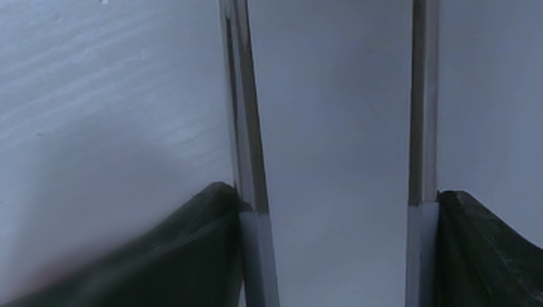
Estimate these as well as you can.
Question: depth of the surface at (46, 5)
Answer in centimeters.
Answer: 20.5 cm

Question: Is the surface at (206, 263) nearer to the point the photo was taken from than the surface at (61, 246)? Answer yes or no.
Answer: Yes

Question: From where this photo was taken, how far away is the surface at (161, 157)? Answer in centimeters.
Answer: 22.6 cm

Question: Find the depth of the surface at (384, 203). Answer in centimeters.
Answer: 23.9 cm

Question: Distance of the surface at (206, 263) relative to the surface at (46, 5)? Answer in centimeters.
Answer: 12.7 cm

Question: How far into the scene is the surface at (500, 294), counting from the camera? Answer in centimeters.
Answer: 8.3 cm

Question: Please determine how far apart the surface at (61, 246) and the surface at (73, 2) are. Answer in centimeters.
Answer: 8.5 cm

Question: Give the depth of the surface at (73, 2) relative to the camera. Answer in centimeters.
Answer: 20.5 cm

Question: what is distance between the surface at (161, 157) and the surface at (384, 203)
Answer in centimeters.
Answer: 8.2 cm

